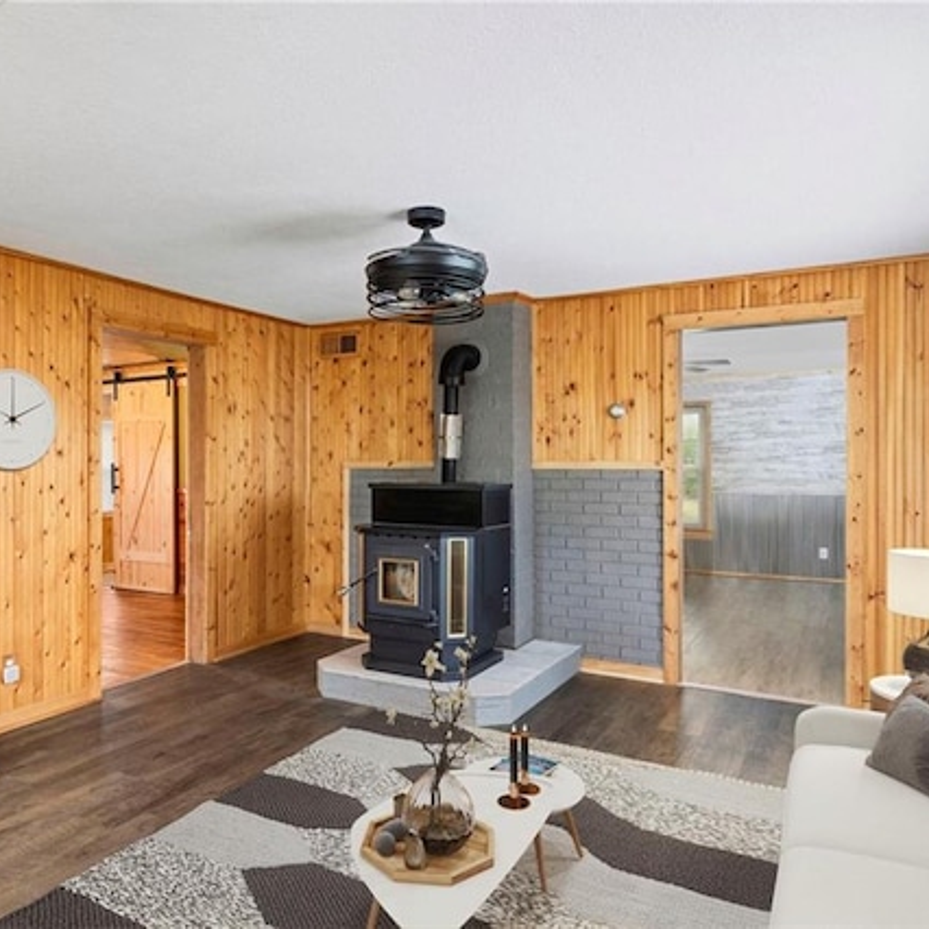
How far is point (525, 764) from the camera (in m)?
2.471
